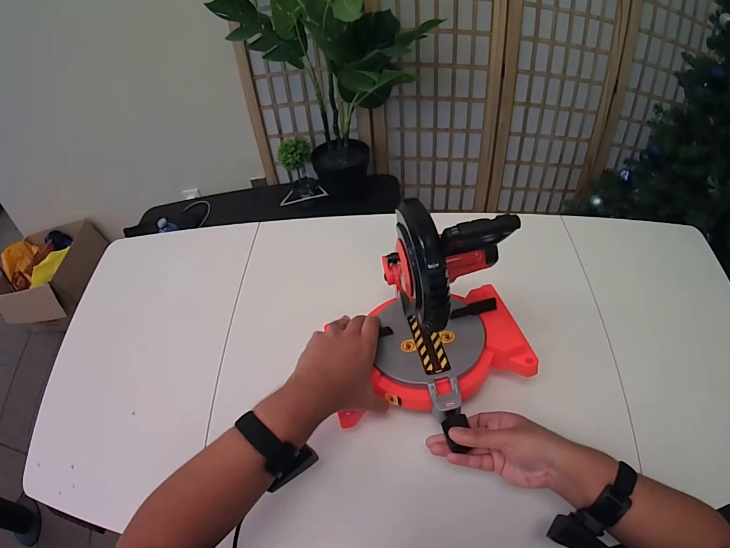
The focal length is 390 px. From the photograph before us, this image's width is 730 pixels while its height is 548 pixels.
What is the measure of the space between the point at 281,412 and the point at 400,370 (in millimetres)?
161

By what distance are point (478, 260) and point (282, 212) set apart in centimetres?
93.3

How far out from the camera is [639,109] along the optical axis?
1.059 metres

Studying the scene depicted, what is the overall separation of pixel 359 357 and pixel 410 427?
0.134m

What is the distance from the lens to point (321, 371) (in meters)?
0.384

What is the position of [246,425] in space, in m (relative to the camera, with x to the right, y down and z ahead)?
(-0.115, 0.143, 0.342)

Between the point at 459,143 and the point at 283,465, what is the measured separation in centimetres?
117.0

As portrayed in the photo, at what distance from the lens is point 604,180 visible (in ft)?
3.893

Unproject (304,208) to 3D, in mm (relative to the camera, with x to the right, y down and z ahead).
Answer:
(-194, -211, 1233)

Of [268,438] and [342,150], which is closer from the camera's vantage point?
[268,438]

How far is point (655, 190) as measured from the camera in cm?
83.0

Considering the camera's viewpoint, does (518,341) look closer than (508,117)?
Yes

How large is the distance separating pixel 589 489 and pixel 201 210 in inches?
54.77

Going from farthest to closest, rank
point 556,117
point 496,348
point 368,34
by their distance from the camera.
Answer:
point 556,117 > point 368,34 > point 496,348

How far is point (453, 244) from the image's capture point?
1.159ft

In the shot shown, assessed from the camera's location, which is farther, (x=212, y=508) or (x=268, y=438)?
(x=268, y=438)

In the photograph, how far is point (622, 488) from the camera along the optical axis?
0.268 metres

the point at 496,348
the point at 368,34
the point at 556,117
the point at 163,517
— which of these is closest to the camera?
the point at 163,517

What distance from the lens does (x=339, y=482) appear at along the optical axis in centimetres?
42.1

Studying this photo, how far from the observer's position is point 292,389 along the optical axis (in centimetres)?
36.8

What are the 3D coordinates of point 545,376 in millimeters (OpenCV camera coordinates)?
(248, 137, 480)

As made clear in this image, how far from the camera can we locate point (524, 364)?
17.54 inches

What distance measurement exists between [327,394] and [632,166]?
1.288 meters
